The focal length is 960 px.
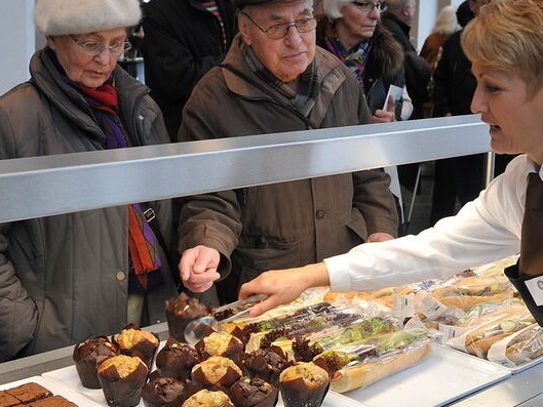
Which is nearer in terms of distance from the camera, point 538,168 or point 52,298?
point 538,168

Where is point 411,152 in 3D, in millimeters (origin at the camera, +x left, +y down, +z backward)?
(-265, -97, -1805)

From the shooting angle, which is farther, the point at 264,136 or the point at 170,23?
the point at 170,23

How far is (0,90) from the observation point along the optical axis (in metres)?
4.84

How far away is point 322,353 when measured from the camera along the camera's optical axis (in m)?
1.89

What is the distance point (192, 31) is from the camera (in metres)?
4.55

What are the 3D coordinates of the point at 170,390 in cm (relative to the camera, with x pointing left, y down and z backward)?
(17, 32, -167)

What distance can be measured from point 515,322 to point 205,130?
3.59 feet

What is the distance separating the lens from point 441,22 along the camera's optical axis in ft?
23.4

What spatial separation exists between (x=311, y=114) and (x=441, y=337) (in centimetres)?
91

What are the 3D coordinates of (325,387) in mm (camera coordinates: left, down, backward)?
(-99, 334, -1727)

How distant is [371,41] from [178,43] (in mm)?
915

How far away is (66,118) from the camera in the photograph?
2599 mm

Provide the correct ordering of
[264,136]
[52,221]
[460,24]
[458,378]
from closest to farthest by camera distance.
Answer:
[264,136] < [458,378] < [52,221] < [460,24]

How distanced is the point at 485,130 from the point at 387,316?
0.48 metres

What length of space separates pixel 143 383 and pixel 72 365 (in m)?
0.27

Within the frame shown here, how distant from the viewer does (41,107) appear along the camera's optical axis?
2575 mm

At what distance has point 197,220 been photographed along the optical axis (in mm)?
2493

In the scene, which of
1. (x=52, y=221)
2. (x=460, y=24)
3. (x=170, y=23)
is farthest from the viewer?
(x=460, y=24)

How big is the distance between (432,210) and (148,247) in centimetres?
353

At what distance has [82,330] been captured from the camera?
2513 mm

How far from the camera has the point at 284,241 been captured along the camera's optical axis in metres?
2.75

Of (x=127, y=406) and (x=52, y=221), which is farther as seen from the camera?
(x=52, y=221)
